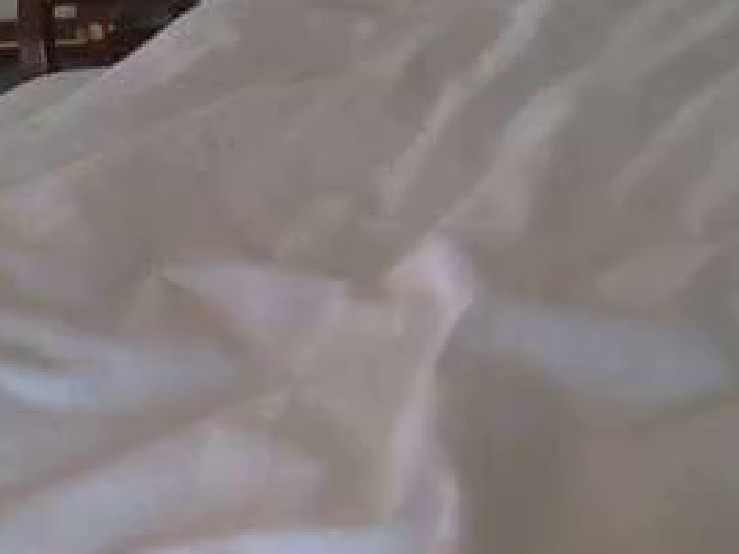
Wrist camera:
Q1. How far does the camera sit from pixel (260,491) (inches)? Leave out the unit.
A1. 12.7

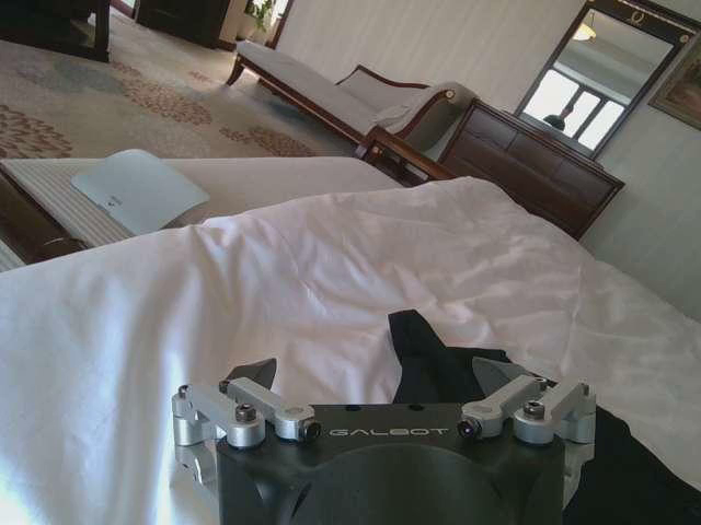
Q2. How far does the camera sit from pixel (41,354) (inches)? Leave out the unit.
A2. 10.5

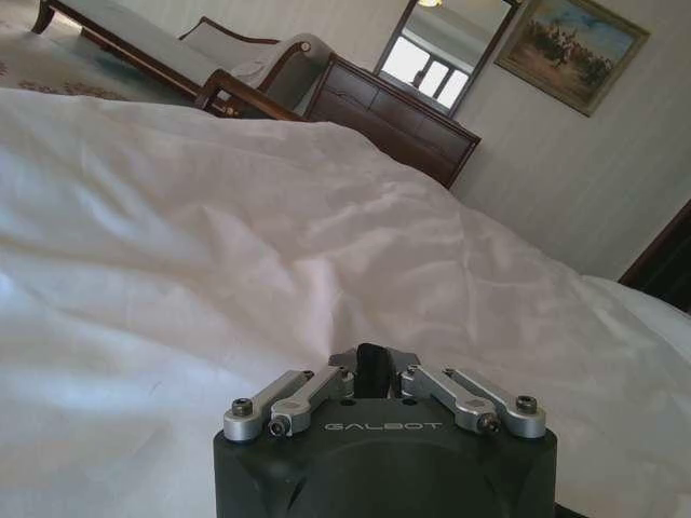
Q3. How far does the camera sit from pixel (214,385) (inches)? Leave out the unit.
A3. 8.0

